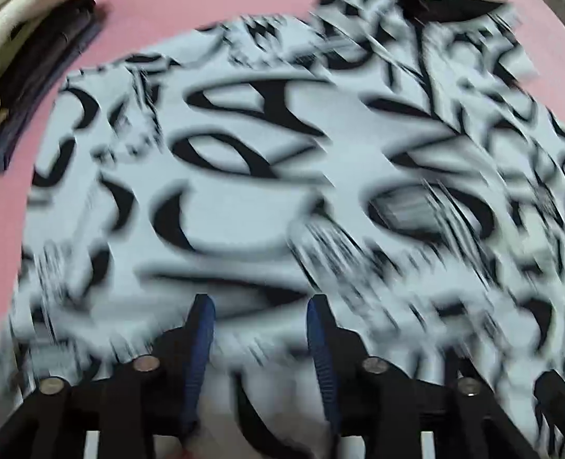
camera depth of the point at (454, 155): 231 mm
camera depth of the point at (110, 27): 279 mm
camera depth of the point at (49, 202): 185 mm
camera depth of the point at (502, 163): 235 mm
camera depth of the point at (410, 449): 50 mm
